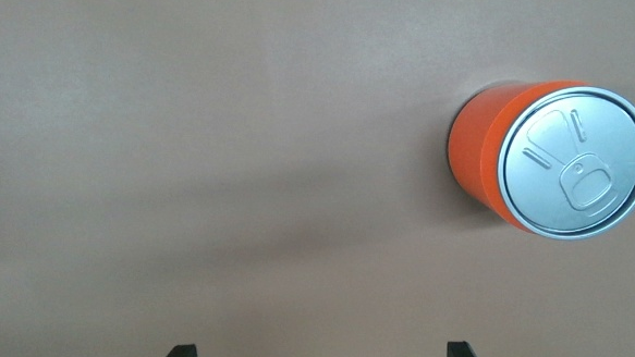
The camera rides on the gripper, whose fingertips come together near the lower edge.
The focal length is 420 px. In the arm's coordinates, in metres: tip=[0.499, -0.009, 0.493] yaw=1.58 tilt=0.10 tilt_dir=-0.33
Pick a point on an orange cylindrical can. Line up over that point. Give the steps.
Orange cylindrical can: pixel (549, 159)
Going straight down, the gripper lands at: (351, 166)
Offset right in the picture ≈ 0.211 m
Offset up in the picture ≈ 0.034 m
Picture right, in the arm's axes = (cos(yaw), sin(yaw)) = (cos(1.58), sin(1.58)) = (-0.009, 1.000)
Picture up, in the arm's axes = (-sin(yaw), cos(yaw)) = (-1.000, -0.009)
Move = offset right × picture right + offset up × picture up = 0.211 × (-0.009, 1.000) + 0.034 × (-1.000, -0.009) = (-0.036, 0.211) m
Goal = tip + move = (0.499, -0.009) + (-0.036, 0.211) = (0.463, 0.202) m
Distance to move = √((-0.036)² + 0.211²) = 0.214 m
Already lined up (within 0.02 m)? 0.214 ≥ 0.02, so no
